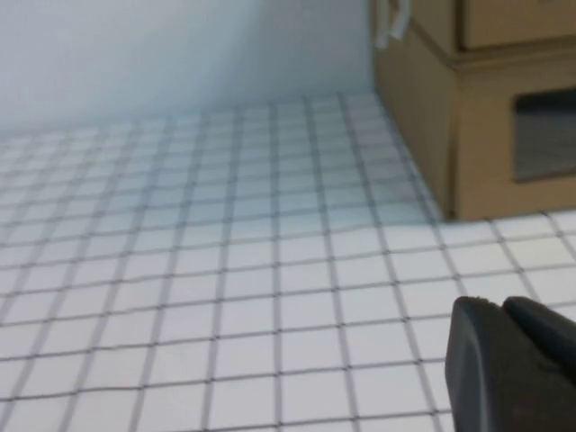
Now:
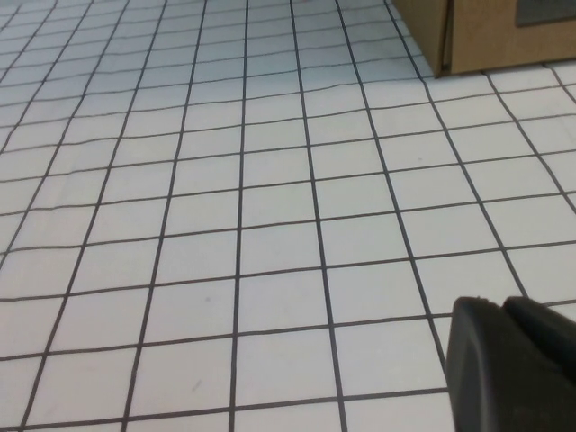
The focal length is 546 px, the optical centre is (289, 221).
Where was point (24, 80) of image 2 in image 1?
[83, 213]
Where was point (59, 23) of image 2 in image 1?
[112, 155]
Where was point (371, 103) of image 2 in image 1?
[388, 246]
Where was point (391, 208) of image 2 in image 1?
[408, 356]
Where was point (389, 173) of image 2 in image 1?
[405, 319]
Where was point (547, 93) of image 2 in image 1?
[545, 241]
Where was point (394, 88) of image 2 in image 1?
[409, 231]
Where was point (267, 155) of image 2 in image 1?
[297, 296]
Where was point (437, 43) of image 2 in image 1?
[446, 195]
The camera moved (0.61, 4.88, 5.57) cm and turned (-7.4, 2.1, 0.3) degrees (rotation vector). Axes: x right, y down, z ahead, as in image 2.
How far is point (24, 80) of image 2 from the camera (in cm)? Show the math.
Same point in image 1: (83, 213)
Lens distortion: small
Without the rotation = (83, 213) rotated by (7.4, -2.1, -0.3) degrees = (57, 142)
Disparity in y = 142 - 80 = 62 px
Pixels from centre = 142 - 221 = -79 px
Depth = (focal length * move down - pixels from centre * move ahead) / disparity = (546 * 4.88 - (-79) * 5.57) / 62 = (2664.48 - (-440.03)) / 62 = 3104.51 / 62 = 50.1 cm
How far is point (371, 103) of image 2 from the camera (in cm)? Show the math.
Same point in image 1: (388, 246)
Lens distortion: small
Without the rotation = (388, 246) rotated by (7.4, -2.1, -0.3) degrees = (368, 175)
Disparity in y = 175 - 103 = 72 px
Pixels from centre = 175 - 221 = -46 px
Depth = (focal length * move down - pixels from centre * move ahead) / disparity = (546 * 4.88 - (-46) * 5.57) / 72 = (2664.48 - (-256.22)) / 72 = 2920.7 / 72 = 40.6 cm
